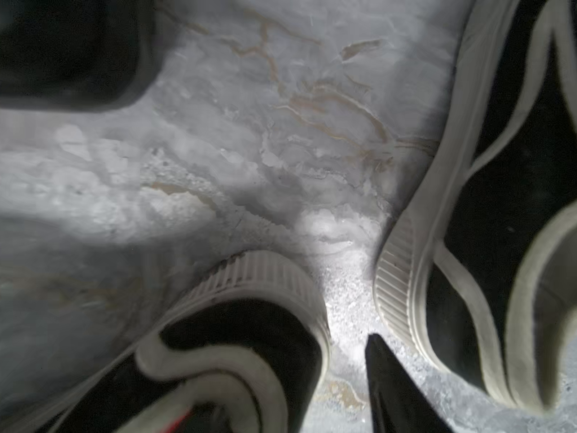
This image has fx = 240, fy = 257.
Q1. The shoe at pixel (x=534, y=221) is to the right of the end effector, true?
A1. yep

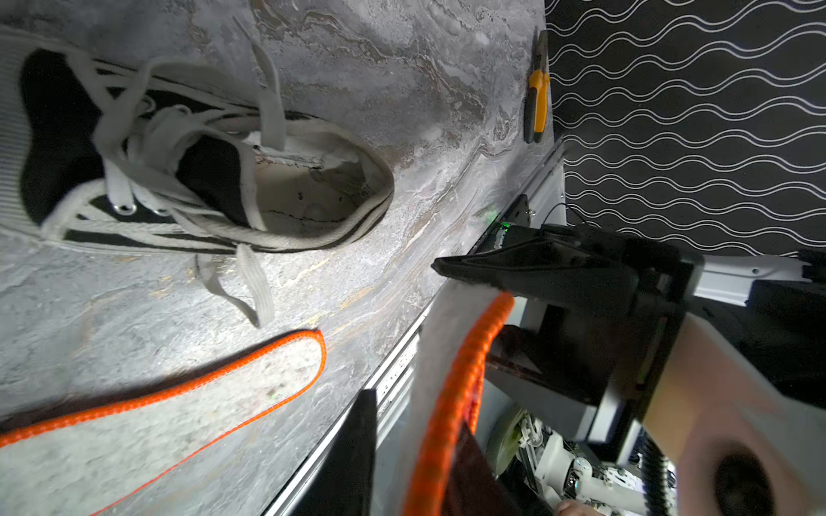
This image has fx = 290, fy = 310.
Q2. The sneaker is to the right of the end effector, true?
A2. nope

